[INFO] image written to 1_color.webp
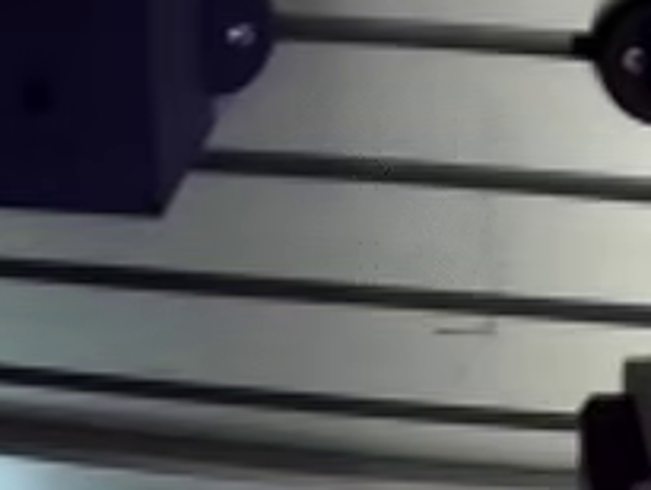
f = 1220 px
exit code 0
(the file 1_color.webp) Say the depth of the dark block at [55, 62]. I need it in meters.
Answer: Looks like 0.341 metres.
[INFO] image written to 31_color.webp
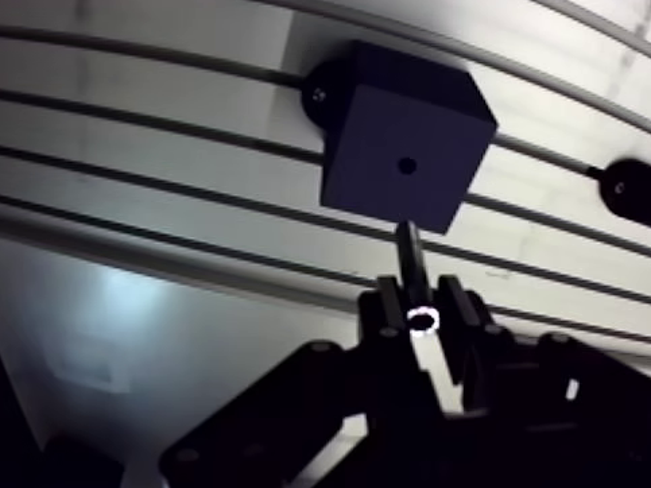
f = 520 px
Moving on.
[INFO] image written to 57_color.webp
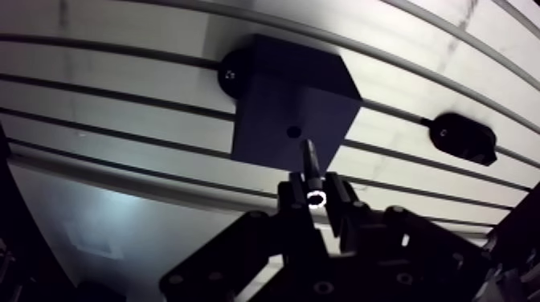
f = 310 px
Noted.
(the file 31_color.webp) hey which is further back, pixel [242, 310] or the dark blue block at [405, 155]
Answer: Pixel [242, 310], I'd say.
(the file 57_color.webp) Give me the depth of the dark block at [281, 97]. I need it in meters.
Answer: 0.192 metres from the camera.
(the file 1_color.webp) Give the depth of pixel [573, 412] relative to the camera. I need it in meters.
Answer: About 0.460 metres from the camera.
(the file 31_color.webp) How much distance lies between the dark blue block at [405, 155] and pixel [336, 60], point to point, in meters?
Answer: approx 0.082 metres
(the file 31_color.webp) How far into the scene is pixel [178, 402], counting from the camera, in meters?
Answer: Around 0.526 metres.
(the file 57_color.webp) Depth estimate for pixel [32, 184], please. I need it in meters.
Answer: It's about 0.346 metres away.
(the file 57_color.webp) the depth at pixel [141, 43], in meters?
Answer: The camera is 0.235 metres from pixel [141, 43].
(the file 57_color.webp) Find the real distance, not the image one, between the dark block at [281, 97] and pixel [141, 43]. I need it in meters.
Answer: Close to 0.134 metres.
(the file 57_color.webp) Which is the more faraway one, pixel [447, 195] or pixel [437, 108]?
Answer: Pixel [447, 195], I'd say.
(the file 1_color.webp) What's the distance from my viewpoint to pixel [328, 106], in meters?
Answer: About 0.410 metres from the camera.
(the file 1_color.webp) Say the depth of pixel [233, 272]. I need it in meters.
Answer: Roughly 0.447 metres.
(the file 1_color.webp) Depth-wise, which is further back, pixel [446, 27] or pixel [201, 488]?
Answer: Looks like pixel [201, 488].
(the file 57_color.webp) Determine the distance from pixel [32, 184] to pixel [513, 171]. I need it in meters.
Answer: 0.687 metres or so.
